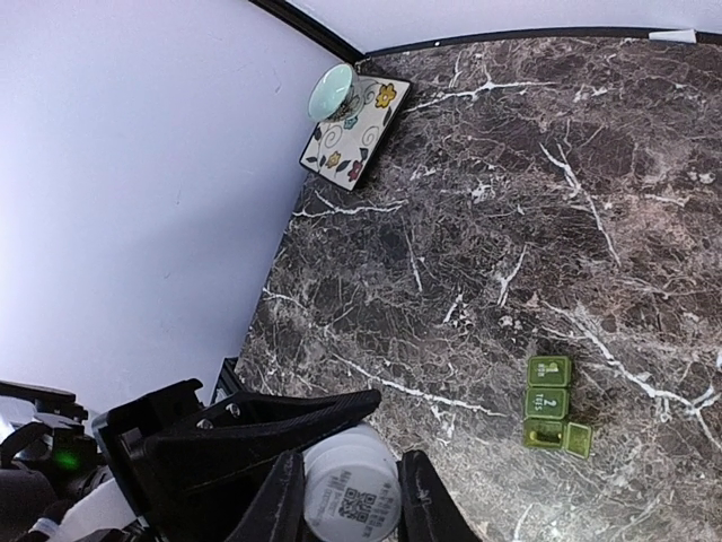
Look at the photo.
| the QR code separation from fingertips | 1.3 centimetres |
